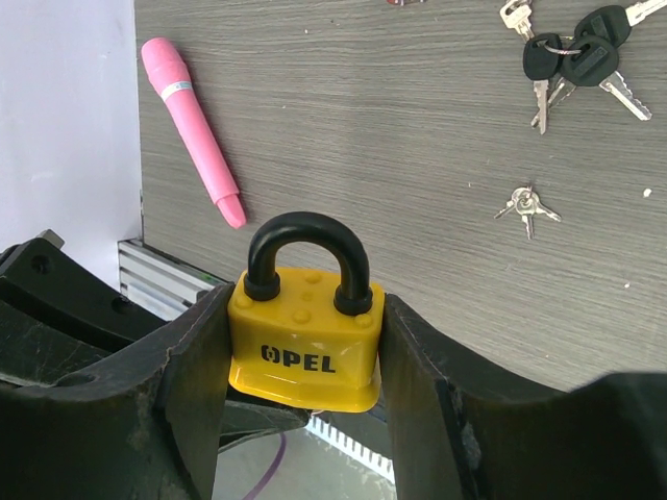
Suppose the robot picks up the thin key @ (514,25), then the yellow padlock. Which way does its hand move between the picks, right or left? left
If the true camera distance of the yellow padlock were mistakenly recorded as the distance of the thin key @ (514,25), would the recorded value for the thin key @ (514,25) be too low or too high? too low
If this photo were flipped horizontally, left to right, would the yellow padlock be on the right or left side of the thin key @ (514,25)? right
